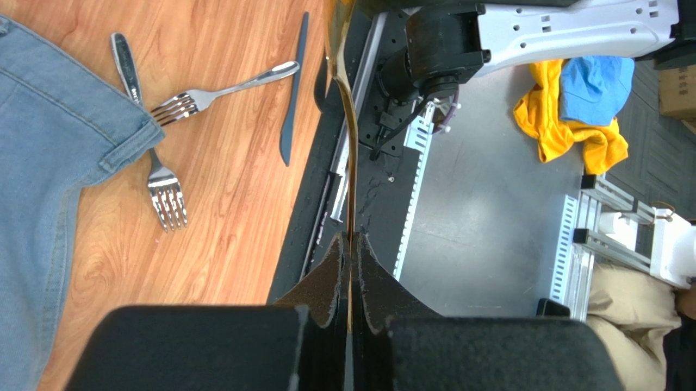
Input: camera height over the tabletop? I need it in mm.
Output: 397
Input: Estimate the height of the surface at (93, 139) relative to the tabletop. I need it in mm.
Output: 52
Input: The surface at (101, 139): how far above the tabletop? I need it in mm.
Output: 52
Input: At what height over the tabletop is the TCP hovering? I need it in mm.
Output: 264
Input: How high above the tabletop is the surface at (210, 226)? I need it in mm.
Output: 0
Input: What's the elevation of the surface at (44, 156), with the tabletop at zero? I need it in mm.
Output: 32
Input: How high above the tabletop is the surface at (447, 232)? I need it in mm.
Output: 0
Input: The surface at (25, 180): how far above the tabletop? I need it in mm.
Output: 30
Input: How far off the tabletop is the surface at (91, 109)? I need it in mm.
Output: 50
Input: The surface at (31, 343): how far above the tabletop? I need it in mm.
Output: 31
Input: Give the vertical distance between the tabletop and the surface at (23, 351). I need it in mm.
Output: 33
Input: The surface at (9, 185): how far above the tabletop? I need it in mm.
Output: 34
